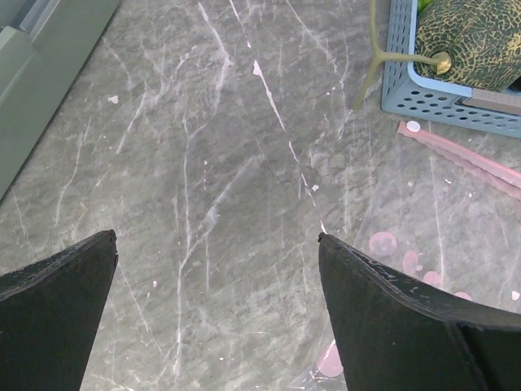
**Cropping away the half of the image with the part of the basket located at <514, 114>, which half would be kept, left or right?**
left

**If a spotlight crossed the photo starting at the right edge, would it light the basket located at <514, 114> after or before lighting the centre?**
before

